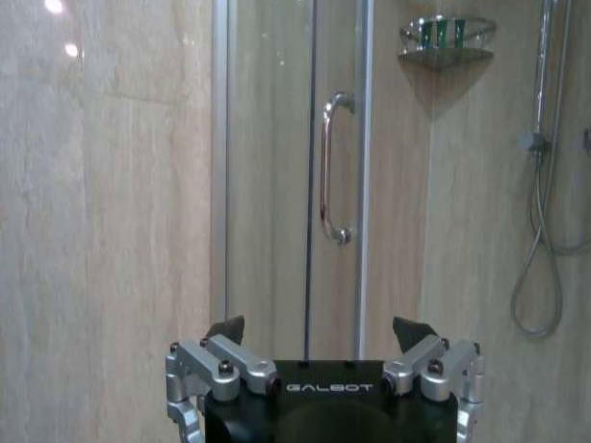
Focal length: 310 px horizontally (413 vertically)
the shower door handle at (325, 169) depth (from camera): 43.4cm
the spot at (70, 206) depth (from camera): 64.6cm
the spot at (151, 232) depth (from camera): 72.7cm
the spot at (483, 96) depth (from camera): 103.9cm
the spot at (144, 400) depth (from camera): 74.6cm
